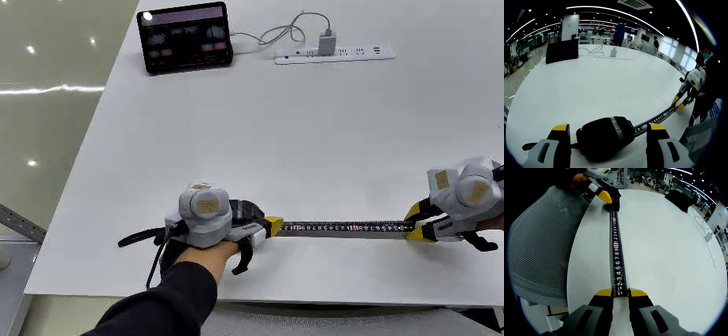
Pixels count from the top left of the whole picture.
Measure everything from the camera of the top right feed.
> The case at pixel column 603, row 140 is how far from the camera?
About 6.1 centimetres.
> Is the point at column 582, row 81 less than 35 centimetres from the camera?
Yes.
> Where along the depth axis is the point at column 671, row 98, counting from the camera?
About 27.6 centimetres.
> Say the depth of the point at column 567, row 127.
About 7.4 centimetres.
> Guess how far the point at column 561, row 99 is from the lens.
About 17.3 centimetres.
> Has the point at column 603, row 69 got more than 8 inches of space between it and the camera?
Yes.
